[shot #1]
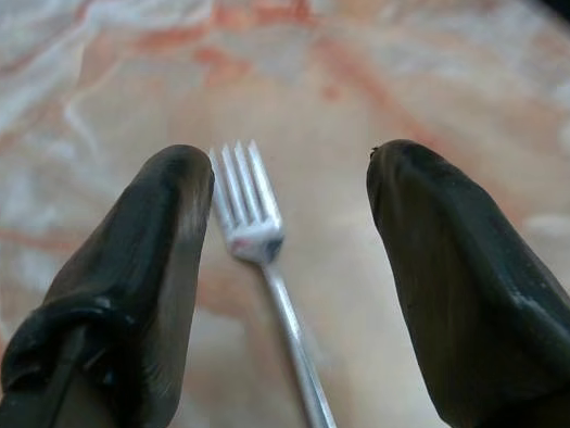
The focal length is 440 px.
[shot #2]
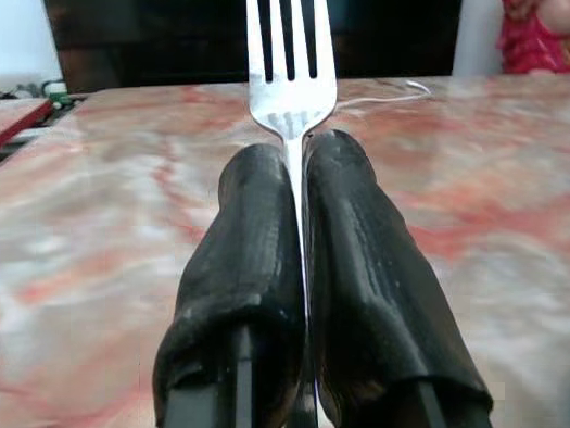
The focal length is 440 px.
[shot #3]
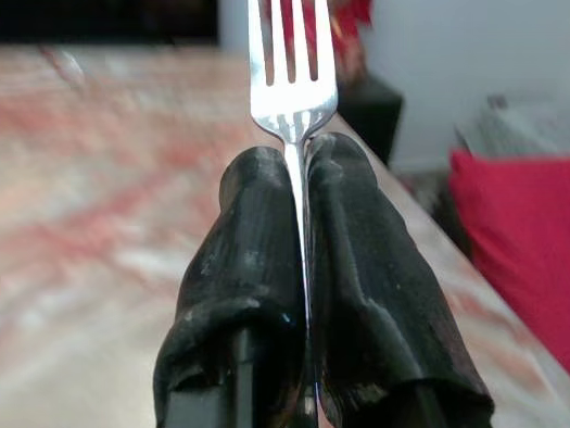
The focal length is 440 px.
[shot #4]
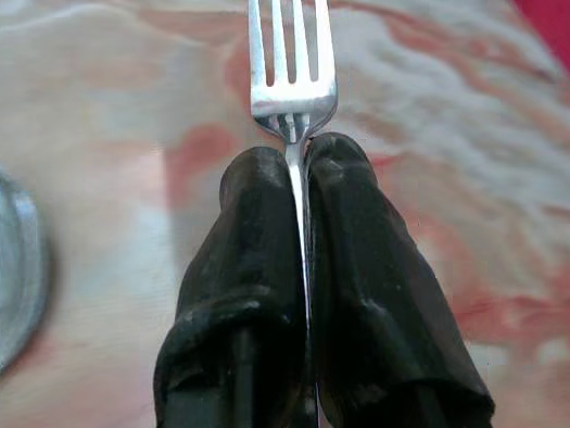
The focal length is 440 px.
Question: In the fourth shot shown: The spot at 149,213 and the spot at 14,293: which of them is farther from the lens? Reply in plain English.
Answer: Farther: the spot at 149,213

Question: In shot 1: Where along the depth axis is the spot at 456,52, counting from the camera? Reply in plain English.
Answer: It's about 28.6 cm away.

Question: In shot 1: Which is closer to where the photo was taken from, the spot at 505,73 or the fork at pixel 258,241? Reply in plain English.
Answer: It's the fork at pixel 258,241.

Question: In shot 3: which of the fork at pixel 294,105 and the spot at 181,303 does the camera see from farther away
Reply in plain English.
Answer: It would be the fork at pixel 294,105.

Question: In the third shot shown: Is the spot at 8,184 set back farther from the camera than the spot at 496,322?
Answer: Yes.

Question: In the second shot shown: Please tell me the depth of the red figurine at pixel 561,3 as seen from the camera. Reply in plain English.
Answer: The red figurine at pixel 561,3 sits about 113.3 cm away.

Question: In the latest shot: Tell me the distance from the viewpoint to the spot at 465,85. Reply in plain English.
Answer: I'd say 22.1 cm.

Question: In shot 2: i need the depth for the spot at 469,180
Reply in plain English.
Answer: Its depth is about 44.2 cm.

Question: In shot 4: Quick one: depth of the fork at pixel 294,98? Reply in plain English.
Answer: Depth: 11.6 cm.

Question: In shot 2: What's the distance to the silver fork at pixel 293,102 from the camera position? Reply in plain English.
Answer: Depth: 11.4 cm.

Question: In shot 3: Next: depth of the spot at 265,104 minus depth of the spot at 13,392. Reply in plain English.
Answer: Approximately -11.1 cm.

